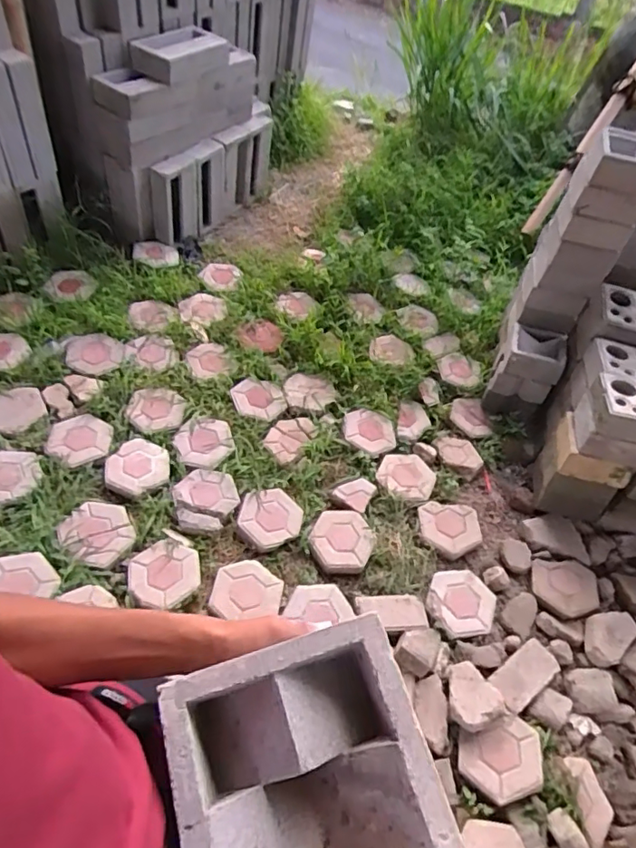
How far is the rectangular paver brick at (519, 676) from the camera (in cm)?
151.9
